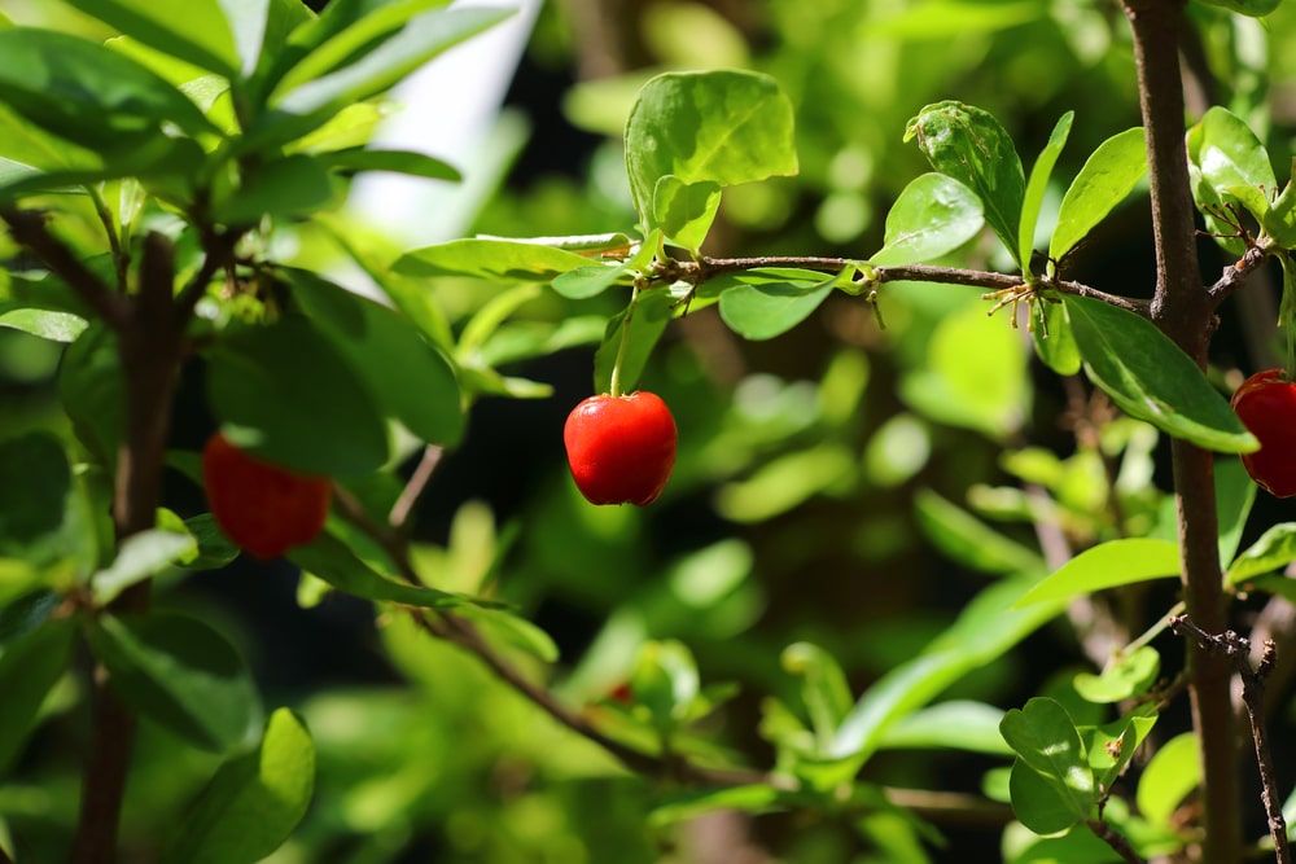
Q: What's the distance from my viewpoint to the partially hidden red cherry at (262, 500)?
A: 255 millimeters from the camera.
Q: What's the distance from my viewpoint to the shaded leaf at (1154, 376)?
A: 252 millimeters from the camera.
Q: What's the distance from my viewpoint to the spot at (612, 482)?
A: 287 millimeters from the camera.
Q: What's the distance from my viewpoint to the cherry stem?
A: 288 millimeters from the camera.
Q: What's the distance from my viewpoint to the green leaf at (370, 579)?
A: 280 millimeters from the camera.
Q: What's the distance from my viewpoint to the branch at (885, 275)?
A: 266 millimeters from the camera.
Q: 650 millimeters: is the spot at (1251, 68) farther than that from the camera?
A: No
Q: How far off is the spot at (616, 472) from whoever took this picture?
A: Around 287 millimeters.
